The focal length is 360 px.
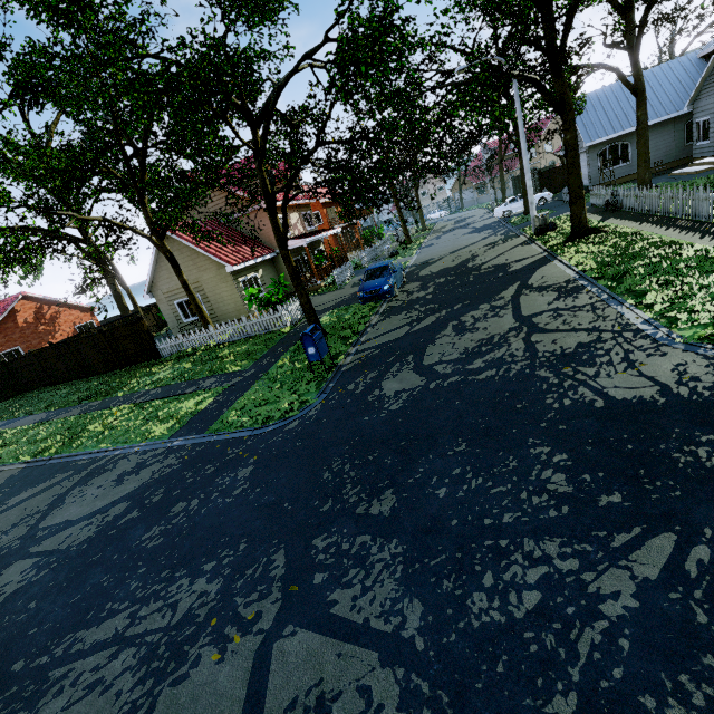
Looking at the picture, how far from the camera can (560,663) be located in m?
2.73

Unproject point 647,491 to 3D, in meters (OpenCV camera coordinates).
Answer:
(3.08, 1.43, 3.79)

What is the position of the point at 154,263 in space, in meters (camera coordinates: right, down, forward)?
(-12.04, -5.54, 21.23)

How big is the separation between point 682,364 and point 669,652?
14.8ft

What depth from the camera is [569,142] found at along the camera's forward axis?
45.6ft

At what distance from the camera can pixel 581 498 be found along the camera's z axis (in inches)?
156

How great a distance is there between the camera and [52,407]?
16.7m

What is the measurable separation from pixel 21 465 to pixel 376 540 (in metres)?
12.8

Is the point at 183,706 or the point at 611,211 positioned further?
the point at 611,211

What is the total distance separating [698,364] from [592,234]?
1146 cm

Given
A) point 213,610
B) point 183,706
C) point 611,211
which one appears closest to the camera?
point 183,706

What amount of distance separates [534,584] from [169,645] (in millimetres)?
3894

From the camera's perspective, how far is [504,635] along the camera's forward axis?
3010 mm

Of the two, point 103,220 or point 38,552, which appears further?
point 103,220

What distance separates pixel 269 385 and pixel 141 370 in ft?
36.4

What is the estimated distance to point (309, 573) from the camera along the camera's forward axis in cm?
417

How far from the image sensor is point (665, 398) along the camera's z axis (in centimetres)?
495

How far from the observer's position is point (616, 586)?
3.08 meters

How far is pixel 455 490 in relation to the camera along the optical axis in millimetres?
4633

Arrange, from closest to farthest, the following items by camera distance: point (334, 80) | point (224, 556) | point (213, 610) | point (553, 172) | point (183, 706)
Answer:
point (183, 706)
point (213, 610)
point (224, 556)
point (334, 80)
point (553, 172)

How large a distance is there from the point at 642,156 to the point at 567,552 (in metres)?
23.5

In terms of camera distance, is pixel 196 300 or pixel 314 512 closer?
pixel 314 512

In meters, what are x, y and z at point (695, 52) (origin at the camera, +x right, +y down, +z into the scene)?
(22.93, -20.58, 24.17)
